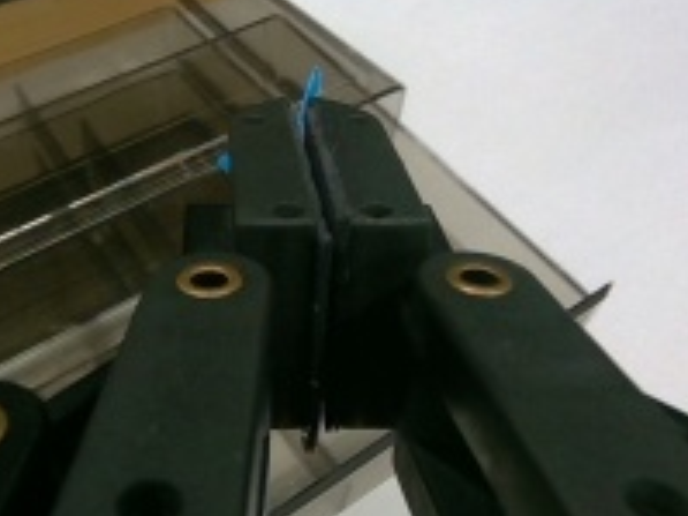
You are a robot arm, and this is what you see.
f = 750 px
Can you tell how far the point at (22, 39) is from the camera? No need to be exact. 27 cm
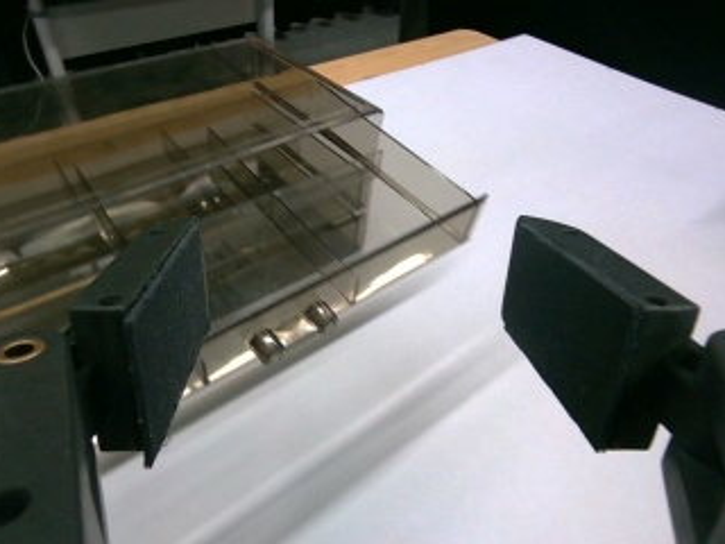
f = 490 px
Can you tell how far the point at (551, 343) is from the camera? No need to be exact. 10 cm
